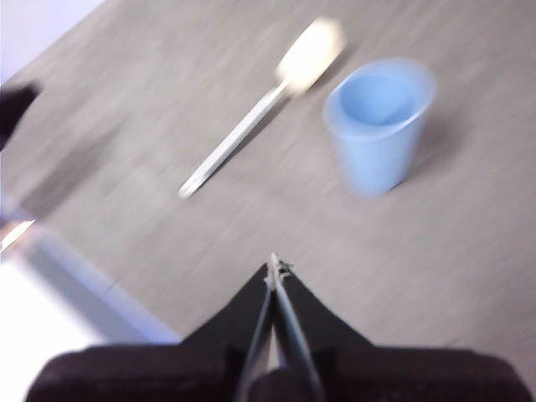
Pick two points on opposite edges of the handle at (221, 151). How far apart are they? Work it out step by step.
Physical size ≈ 20.6 cm
Opposite edges: (181, 196), (286, 82)
Size in pixels = sqrt((286 - 181)^2 + (196 - 82)^2) = 155 px
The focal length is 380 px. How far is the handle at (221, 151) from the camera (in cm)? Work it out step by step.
Depth = focal length * physical size / size in pixels = 380 * 20.6 / 155 = 50.5 cm
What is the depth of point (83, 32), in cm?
78.2
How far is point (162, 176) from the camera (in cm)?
50.2
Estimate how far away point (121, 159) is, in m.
0.538
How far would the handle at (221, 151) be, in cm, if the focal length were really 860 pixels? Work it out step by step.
Depth = focal length * physical size / size in pixels = 860 * 20.6 / 155 = 114.3 cm
